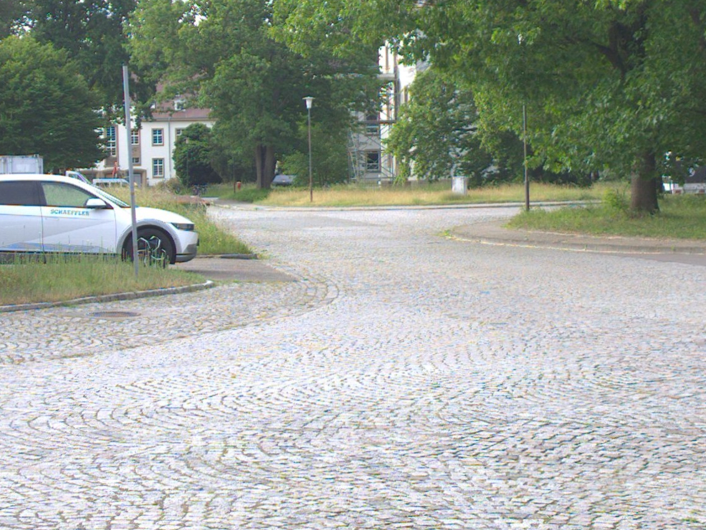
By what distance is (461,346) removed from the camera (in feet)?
61.8

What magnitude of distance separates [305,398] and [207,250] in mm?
19614

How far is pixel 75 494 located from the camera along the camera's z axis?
1058 centimetres

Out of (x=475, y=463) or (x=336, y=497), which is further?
(x=475, y=463)

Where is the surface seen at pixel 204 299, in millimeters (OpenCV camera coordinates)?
(-1952, 447, 27954)

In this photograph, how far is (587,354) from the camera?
17.9 m

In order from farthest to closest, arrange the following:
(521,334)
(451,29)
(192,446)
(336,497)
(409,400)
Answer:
(451,29)
(521,334)
(409,400)
(192,446)
(336,497)

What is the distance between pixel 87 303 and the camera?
2658cm

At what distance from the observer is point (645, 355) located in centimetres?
1772

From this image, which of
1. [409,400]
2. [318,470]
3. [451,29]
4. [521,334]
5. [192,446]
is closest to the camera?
[318,470]

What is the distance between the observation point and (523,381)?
51.3 ft

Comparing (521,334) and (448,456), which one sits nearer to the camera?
(448,456)

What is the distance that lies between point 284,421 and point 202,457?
5.35 ft

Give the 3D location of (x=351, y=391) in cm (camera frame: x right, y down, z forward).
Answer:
(-1, 88, 1498)

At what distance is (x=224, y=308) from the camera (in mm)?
26322

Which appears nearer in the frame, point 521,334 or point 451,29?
point 521,334

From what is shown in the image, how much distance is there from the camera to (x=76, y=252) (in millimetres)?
33684

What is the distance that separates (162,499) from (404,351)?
27.2 feet

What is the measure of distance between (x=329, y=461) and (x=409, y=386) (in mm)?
3778

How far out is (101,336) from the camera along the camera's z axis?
22.6m

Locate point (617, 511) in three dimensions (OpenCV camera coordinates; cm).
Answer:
(126, 117, 1027)

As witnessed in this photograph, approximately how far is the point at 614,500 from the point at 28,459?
3.28 meters

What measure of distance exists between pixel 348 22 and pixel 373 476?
135ft
